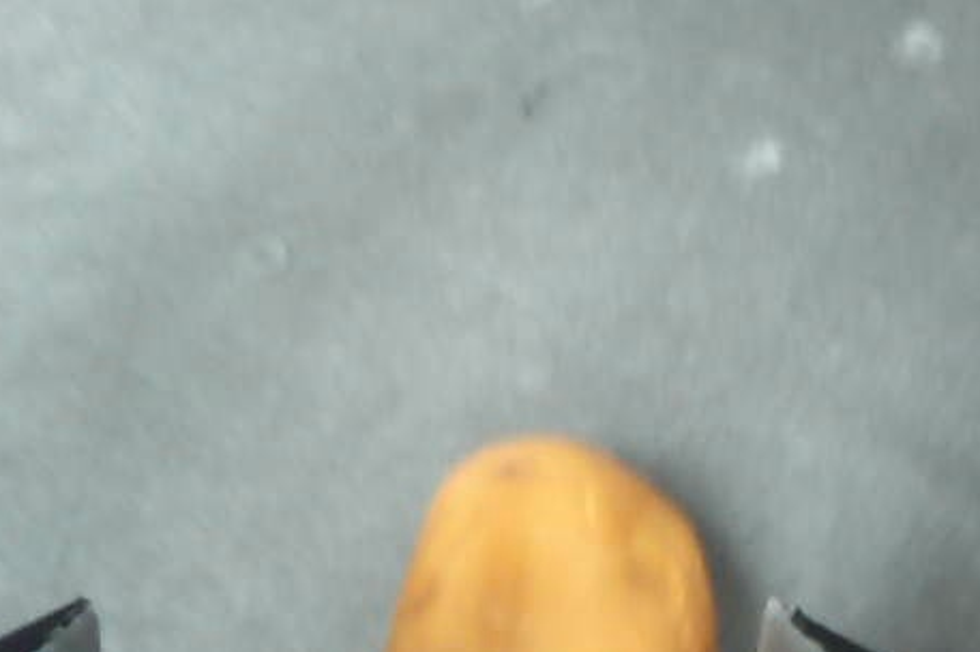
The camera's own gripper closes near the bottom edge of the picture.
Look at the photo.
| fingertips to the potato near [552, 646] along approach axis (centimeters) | 2.3 |
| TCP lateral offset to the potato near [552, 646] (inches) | 0.7 right |
